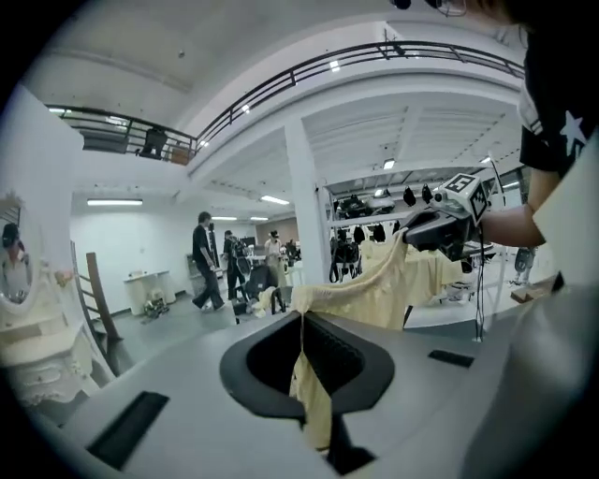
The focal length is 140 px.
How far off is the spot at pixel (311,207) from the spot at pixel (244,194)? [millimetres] 3090
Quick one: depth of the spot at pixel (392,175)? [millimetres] 1314
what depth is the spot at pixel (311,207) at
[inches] 53.0
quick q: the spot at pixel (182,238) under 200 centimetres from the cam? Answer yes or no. No.
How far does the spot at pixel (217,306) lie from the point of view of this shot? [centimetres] 221.2
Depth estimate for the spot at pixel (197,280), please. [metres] 3.272
